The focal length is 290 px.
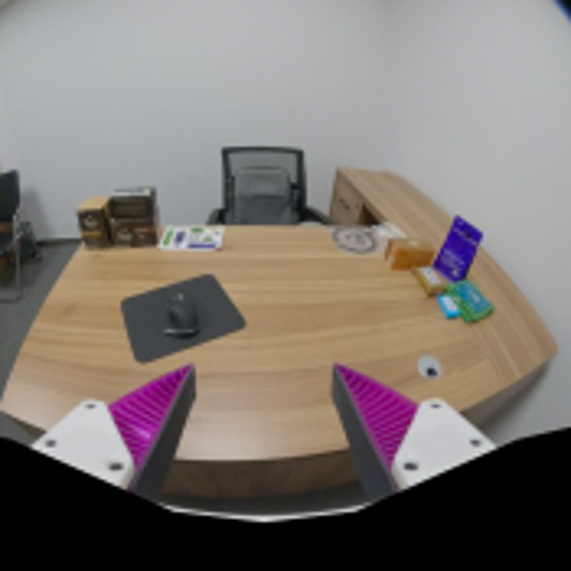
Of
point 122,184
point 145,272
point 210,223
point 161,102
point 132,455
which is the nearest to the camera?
point 132,455

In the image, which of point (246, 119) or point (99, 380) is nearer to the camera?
point (99, 380)

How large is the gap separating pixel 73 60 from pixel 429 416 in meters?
2.402

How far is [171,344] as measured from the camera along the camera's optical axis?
55.3cm

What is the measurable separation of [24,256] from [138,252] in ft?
6.985

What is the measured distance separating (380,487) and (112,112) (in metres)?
2.195

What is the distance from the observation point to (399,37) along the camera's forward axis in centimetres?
126.1

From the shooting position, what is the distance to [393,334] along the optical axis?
0.647 meters

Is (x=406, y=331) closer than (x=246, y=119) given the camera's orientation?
Yes

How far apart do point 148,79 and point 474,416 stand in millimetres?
2328

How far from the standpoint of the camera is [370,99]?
1688 millimetres

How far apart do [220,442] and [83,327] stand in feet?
1.352

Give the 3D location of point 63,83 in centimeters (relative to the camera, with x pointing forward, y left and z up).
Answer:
(112.6, 156.6, 141.7)

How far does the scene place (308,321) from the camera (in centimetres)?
65.8

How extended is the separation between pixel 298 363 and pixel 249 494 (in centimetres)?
64.0

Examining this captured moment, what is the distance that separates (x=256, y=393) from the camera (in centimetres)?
50.2

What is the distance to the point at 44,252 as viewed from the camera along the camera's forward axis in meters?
1.866

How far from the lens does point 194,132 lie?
166.3 cm

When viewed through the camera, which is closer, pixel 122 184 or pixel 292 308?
pixel 292 308

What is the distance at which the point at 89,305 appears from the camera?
0.592 m

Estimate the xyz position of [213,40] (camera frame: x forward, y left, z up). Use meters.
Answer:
(1.262, 0.427, 1.546)

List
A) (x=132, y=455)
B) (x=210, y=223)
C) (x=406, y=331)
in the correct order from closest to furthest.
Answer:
1. (x=132, y=455)
2. (x=406, y=331)
3. (x=210, y=223)

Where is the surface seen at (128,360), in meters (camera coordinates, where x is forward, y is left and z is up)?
(0.503, 0.313, -0.159)
